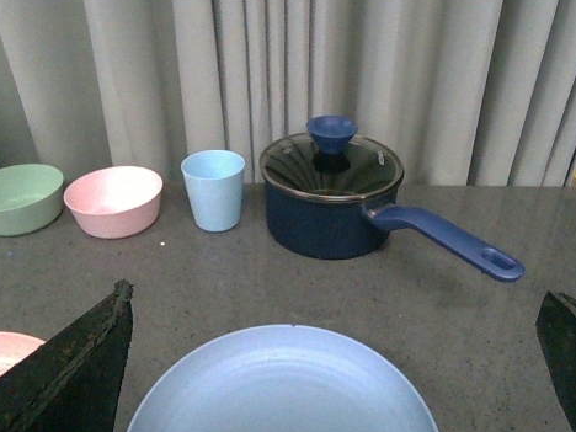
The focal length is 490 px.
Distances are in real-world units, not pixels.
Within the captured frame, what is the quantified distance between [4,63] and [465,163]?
2.177ft

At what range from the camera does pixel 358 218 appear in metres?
0.543

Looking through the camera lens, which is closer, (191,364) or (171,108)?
(191,364)

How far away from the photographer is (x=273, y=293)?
1.738ft

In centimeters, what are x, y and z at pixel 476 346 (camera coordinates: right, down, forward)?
(17.9, 12.3, 46.7)

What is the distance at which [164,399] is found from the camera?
0.380m

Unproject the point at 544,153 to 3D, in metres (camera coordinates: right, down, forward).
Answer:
(0.379, -0.093, 0.715)

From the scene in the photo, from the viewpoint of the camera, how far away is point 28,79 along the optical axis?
63.3cm

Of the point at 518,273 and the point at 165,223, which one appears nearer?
the point at 518,273

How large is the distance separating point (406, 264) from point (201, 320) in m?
0.244

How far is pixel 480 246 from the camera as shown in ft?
1.399

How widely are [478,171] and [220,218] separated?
15.98 inches

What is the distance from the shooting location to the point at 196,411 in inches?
15.34

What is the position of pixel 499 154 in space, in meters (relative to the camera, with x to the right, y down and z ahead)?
(0.311, -0.091, 0.715)

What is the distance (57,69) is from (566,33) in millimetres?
663

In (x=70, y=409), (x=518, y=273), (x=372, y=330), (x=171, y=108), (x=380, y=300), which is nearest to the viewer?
(x=70, y=409)

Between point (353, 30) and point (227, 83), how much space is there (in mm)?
184

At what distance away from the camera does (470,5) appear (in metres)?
0.586

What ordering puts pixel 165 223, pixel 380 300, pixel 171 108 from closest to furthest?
1. pixel 380 300
2. pixel 165 223
3. pixel 171 108

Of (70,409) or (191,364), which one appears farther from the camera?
(191,364)

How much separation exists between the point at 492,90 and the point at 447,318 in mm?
350

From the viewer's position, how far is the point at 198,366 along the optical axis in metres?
0.408

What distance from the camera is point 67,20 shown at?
0.626 meters
